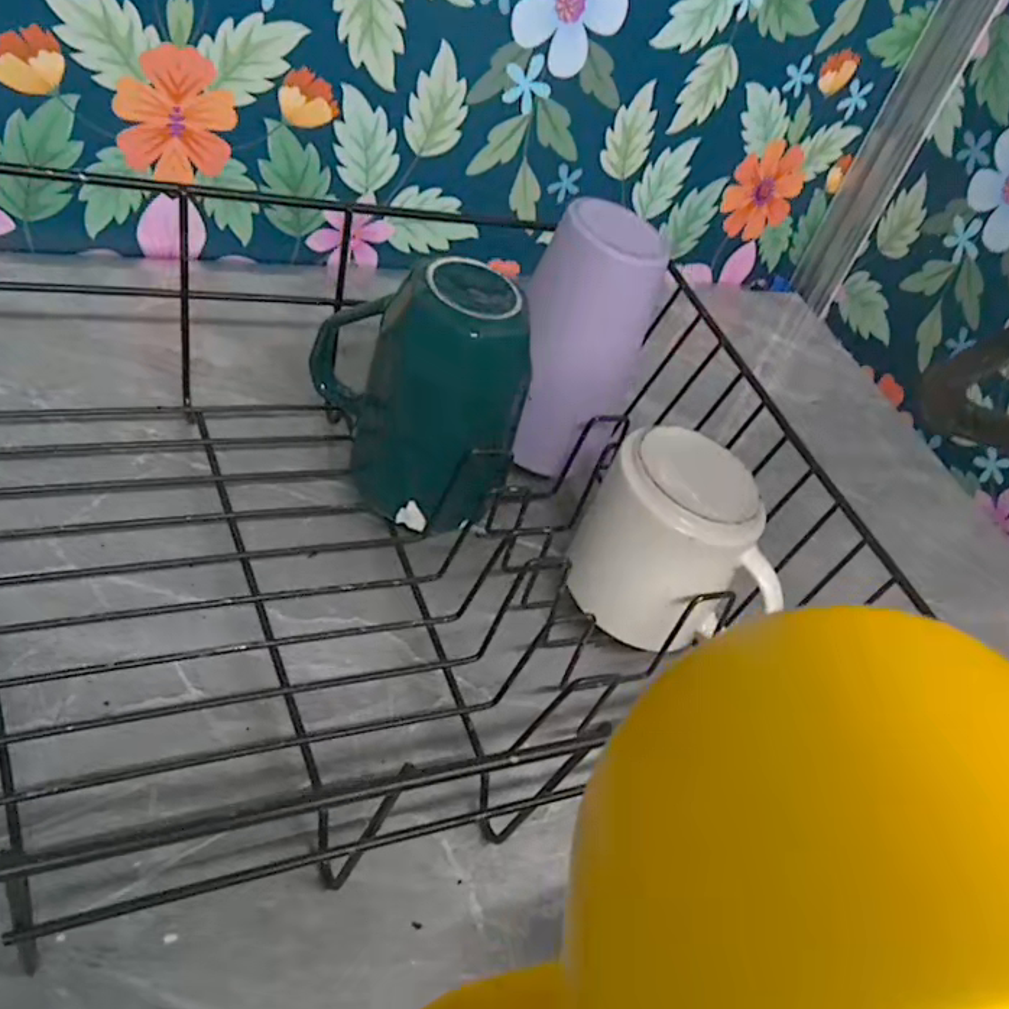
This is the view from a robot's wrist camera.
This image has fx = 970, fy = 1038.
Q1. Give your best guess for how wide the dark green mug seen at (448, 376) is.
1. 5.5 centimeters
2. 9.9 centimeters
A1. 2

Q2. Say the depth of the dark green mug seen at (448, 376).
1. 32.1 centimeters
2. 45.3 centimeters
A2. 2

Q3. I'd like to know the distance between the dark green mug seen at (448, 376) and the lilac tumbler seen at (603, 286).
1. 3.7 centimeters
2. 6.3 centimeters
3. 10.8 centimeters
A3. 3

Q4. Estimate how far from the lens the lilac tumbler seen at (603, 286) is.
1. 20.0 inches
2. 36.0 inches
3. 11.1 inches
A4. 1

